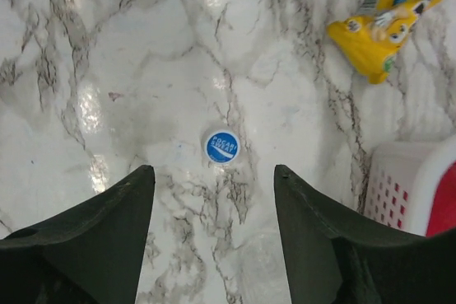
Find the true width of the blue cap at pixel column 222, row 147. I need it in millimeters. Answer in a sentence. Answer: The blue cap at pixel column 222, row 147 has a width of 27 millimeters.
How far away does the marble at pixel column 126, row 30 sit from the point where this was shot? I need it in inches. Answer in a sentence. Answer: Relative to the camera, the marble at pixel column 126, row 30 sits at a depth of 9.3 inches.
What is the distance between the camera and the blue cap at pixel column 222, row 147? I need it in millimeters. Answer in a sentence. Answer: The distance between the lens and the blue cap at pixel column 222, row 147 is 254 millimeters.
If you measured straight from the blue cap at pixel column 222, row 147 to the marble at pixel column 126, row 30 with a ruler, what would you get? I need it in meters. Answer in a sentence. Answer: The actual distance between the blue cap at pixel column 222, row 147 and the marble at pixel column 126, row 30 is close to 0.113 meters.
